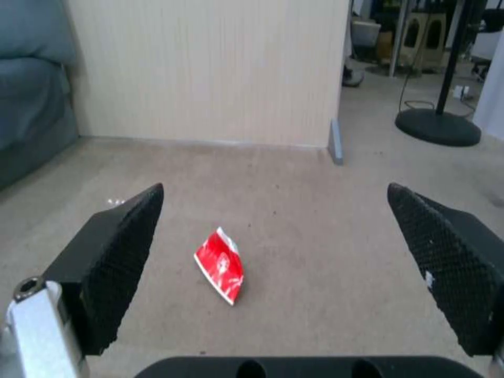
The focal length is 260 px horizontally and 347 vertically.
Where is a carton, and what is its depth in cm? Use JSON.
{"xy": [221, 265], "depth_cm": 60.1}
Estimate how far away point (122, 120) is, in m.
1.241
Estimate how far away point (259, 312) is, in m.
0.541
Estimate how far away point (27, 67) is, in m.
0.955
